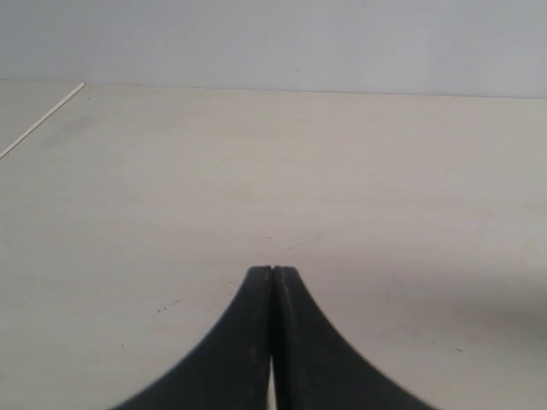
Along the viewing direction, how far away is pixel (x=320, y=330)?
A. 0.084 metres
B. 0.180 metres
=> A
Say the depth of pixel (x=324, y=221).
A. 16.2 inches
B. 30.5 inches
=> A
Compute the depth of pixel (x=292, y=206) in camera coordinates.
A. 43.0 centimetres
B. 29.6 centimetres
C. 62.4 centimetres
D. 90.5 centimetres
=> A
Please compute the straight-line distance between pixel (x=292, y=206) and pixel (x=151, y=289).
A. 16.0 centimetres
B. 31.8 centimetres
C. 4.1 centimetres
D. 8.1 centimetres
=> A
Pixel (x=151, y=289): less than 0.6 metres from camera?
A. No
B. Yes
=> B
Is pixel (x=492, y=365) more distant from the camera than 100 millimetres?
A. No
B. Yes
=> B
